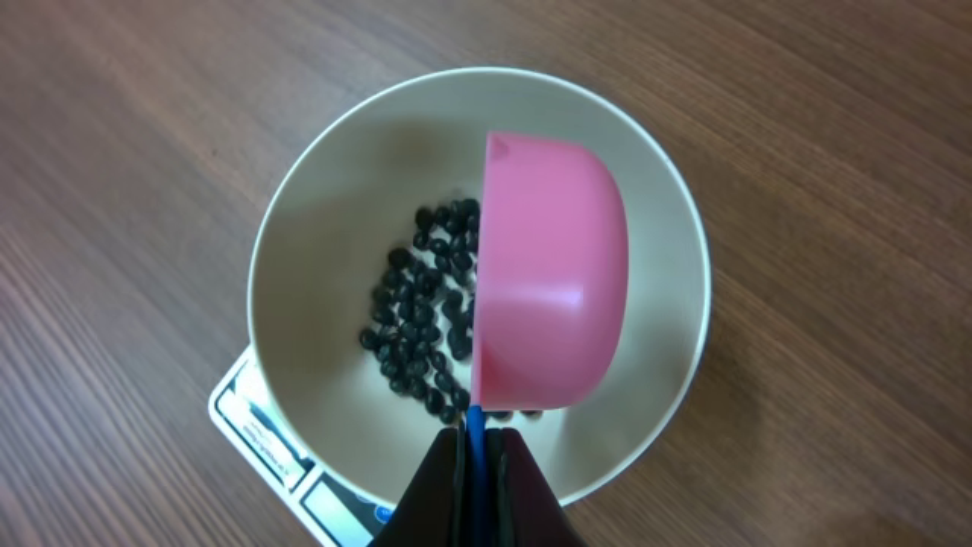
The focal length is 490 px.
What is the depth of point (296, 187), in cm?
20.3
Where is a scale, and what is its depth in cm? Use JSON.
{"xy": [342, 518], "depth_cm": 24.4}
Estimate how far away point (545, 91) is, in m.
0.193
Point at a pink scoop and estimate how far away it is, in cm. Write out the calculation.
Pixel: (552, 275)
Edge pixels: (544, 408), (560, 141)
Size in pixels = √((560 - 544)² + (408 - 141)²) = 267 px
Physical size ≈ 5.3 cm
Depth = focal length × physical size / size in pixels = 490 × 5.3 / 267 = 9.7 cm
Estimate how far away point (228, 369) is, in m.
0.290
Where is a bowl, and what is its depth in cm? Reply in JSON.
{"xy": [392, 160], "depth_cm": 23.1}
